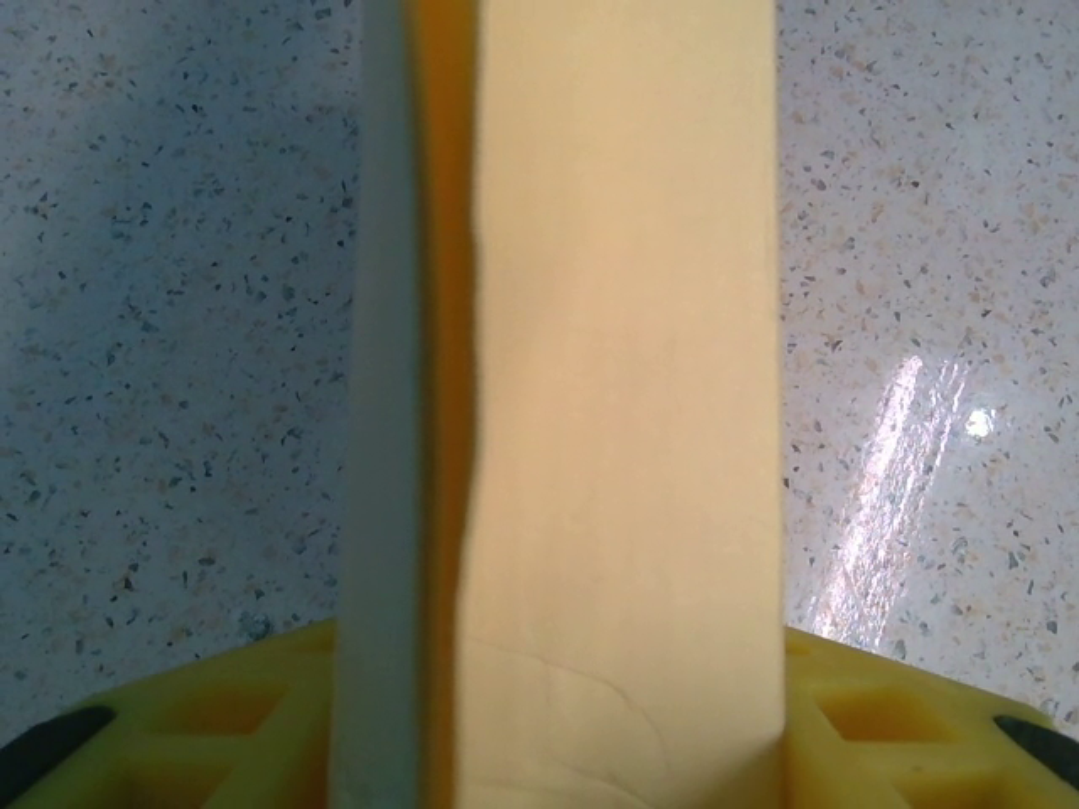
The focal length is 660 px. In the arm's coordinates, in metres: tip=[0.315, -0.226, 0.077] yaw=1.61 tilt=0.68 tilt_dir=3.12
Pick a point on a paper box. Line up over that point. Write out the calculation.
Paper box: at (626, 423)
Where the gripper would land: (548, 644)
Offset right in the picture ≈ 0.005 m
Offset up in the picture ≈ 0.025 m
Picture right, in the arm's axes = (cos(yaw), sin(yaw)) = (cos(1.61), sin(1.61)) = (-0.039, 0.999)
Picture up, in the arm's axes = (-sin(yaw), cos(yaw)) = (-0.999, -0.039)
Move = offset right * picture right + offset up * picture up = 0.005 * (-0.039, 0.999) + 0.025 * (-0.999, -0.039) = (-0.025, 0.004) m
New position = tip + move = (0.315, -0.226) + (-0.025, 0.004) = (0.290, -0.222) m
Length of the move = sqrt((-0.025)^2 + 0.004^2) = 0.025 m
Lined up before the move (within 0.02 m)? 0.025 >= 0.02, so no
